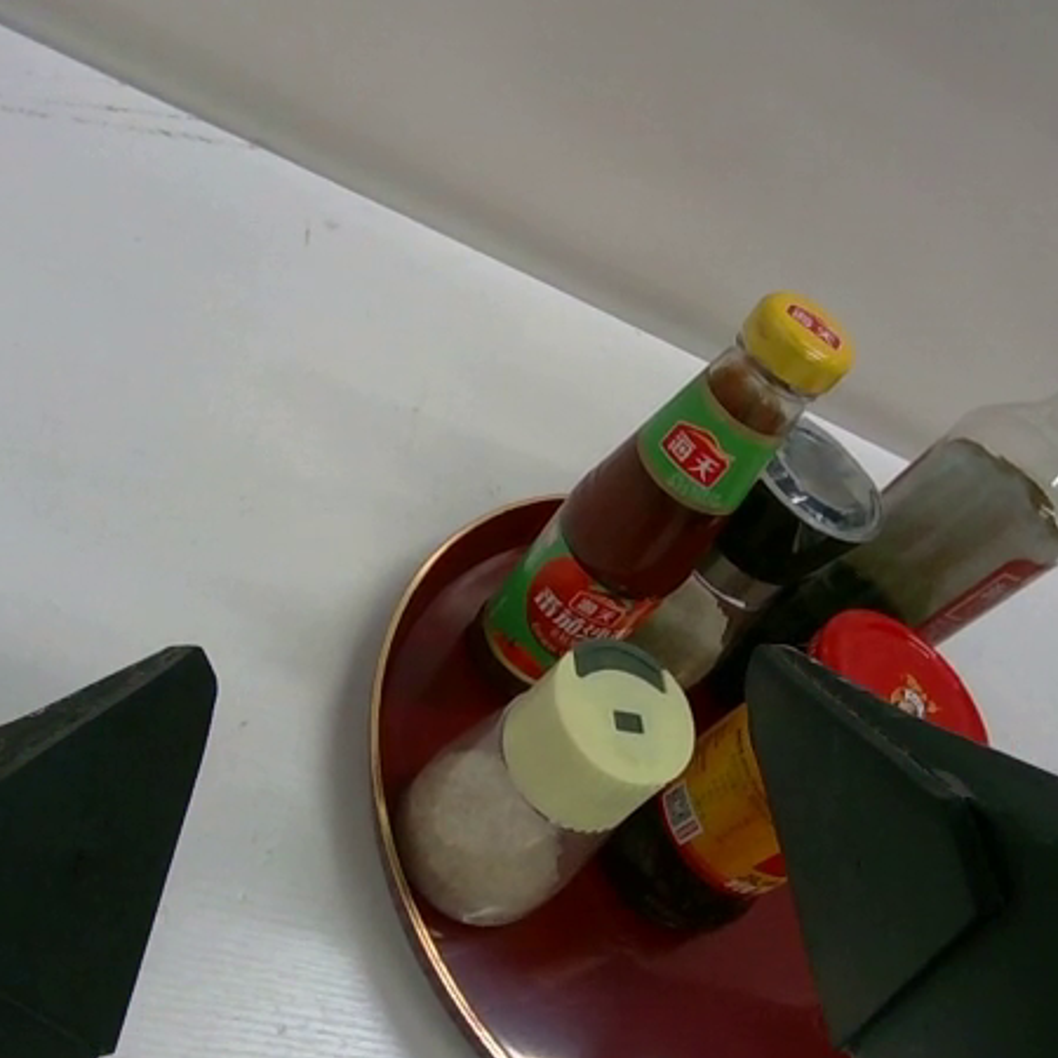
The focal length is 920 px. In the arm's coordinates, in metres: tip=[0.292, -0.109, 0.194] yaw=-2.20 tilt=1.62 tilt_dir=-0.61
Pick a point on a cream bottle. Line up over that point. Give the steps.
Cream bottle: pixel (570, 751)
Where the gripper would land: (202, 990)
Error right in the image ≈ 0.064 m
Error up in the image ≈ 0.041 m
Image right, in the arm's axes = (cos(yaw), sin(yaw)) = (cos(-2.20), sin(-2.20)) = (-0.589, -0.808)
Image up, in the arm's axes = (-sin(yaw), cos(yaw)) = (0.808, -0.589)
Move = error right × image right + error up × image up = 0.064 × (-0.589, -0.808) + 0.041 × (0.808, -0.589) = (-0.005, -0.076) m
Target = tip + move = (0.292, -0.109) + (-0.005, -0.076) = (0.287, -0.185) m
Distance to move = √((-0.005)² + (-0.076)²) = 0.076 m
Lined up before moving (within 0.02 m)? 0.076 ≥ 0.02, so no
